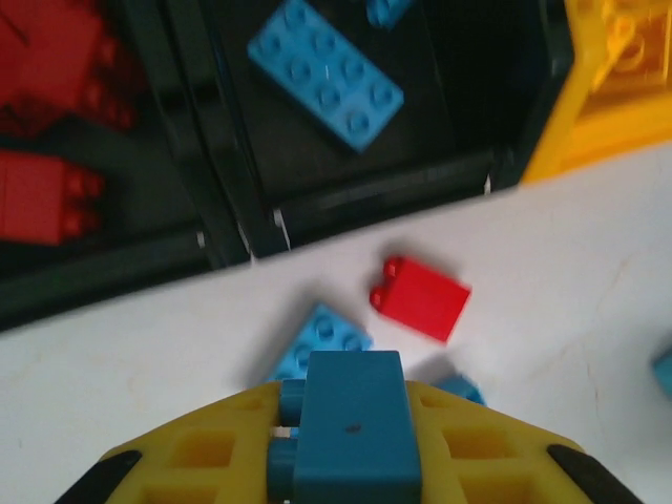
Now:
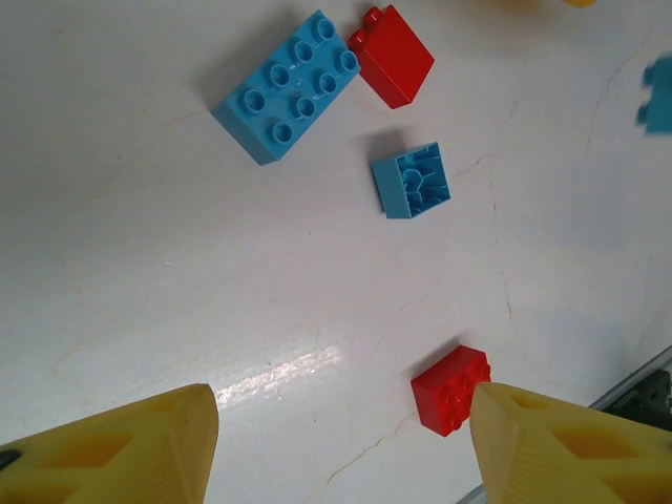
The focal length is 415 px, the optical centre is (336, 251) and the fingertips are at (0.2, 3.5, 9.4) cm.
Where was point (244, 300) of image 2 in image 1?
out of view
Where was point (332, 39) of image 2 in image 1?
[334, 335]
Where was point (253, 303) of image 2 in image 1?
out of view
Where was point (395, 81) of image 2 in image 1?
[421, 329]
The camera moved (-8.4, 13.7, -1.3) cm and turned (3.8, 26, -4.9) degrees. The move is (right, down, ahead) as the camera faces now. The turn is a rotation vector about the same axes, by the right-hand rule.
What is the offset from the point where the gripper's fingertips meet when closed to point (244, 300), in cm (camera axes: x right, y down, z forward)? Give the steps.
Match in image 1: out of view, so can't triangulate
Estimated depth ≈ 18.6 cm
Right of the camera = (x − centre x) × depth / focal length = (244 − 336) × 18.6 / 415 = -4.1 cm
Down from the camera = (y − centre y) × depth / focal length = (300 − 251) × 18.6 / 415 = 2.2 cm
From the fingertips = (right, down, depth) − fingertips = (-4.1, 2.2, 18.6) − (0.2, 3.5, 9.4) = (-4.3, -1.3, 9.2) cm
Between the fingers? no
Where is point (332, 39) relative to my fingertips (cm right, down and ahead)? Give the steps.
Match in image 1: (334, 335)
Lens distortion: small
With the camera's turn undone = (334, 335) rotated by (-3.8, -26, 4.9) degrees = (119, 367)
Shift in y = 367 − 39 = 328 px
Pixels from centre = 367 − 251 = 116 px
Depth = (focal length × move down − pixels from centre × move ahead) / shift = (415 × 13.7 − 116 × (-1.3)) / 328 = (5685.5 − (-150.8)) / 328 = 5836.3 / 328 = 17.8 cm
Right of the camera = (x − centre x) × depth / focal length = (332 − 336) × 17.8 / 415 = -0.2 cm
Down from the camera = (y − centre y) × depth / focal length = (39 − 251) × 17.8 / 415 = -9.1 cm
From the fingertips = (right, down, depth) − fingertips = (-0.2, -9.1, 17.8) − (0.2, 3.5, 9.4) = (-0.4, -12.6, 8.4) cm
Between the fingers? no
